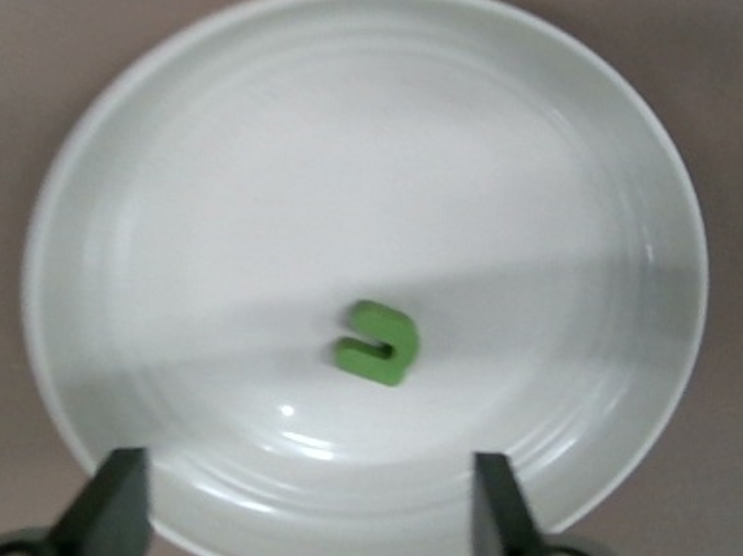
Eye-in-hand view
By how much should the gripper move forward to bring its tips level with the plate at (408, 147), in mm? No need to be exact. Spell it out.

sixty-four millimetres

Is the gripper's aim off the plate by no more than 30 millimetres?

nope

